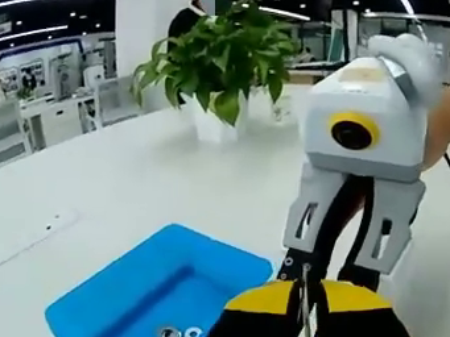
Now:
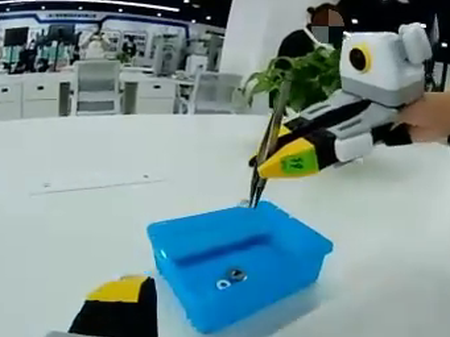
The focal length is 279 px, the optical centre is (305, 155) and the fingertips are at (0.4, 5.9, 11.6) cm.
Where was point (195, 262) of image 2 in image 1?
out of view
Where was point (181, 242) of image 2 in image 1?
[88, 319]
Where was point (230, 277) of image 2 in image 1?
out of view
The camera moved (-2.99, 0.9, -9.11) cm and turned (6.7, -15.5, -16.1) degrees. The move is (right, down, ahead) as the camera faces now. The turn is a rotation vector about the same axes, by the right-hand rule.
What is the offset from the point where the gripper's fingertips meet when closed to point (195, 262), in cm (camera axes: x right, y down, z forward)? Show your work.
Same point in image 1: out of view, so can't triangulate
Estimated depth: about 28.3 cm
Right of the camera: about -12.4 cm
Down from the camera: about 12.1 cm
From the fingertips = (right, down, depth) - fingertips = (-12.4, 12.1, 28.3) - (0.4, 5.9, 11.6) = (-12.8, 6.2, 16.7) cm
Between the fingers? no
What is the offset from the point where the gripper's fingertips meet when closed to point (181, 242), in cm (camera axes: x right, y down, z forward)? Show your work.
Same point in image 1: (88, 319)
Lens distortion: too large to triangulate
Estimated depth: about 27.9 cm
Right of the camera: about -13.8 cm
Down from the camera: about 9.7 cm
From the fingertips = (right, down, depth) - fingertips = (-13.8, 9.7, 27.9) - (0.4, 5.9, 11.6) = (-14.2, 3.8, 16.3) cm
Between the fingers? no
